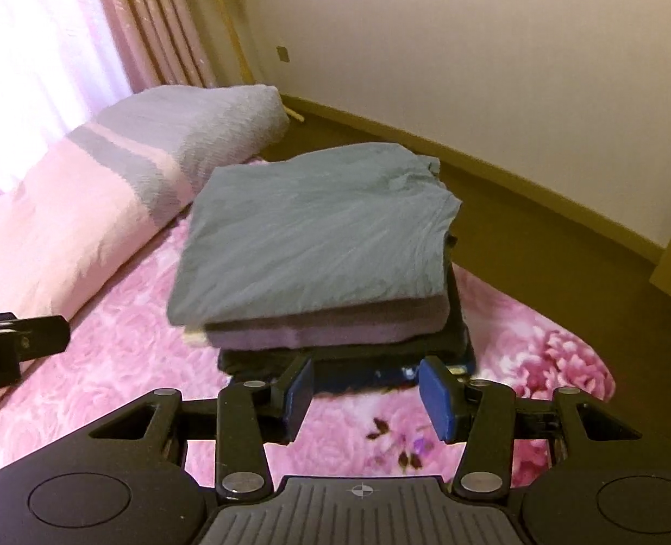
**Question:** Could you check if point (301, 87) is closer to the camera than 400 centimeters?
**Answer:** Yes.

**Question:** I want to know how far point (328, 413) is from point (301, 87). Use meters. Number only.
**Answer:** 1.924

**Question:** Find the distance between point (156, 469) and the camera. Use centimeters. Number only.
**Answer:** 5.8

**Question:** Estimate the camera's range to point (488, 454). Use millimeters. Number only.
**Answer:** 64

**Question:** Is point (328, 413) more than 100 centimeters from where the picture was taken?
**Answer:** No.

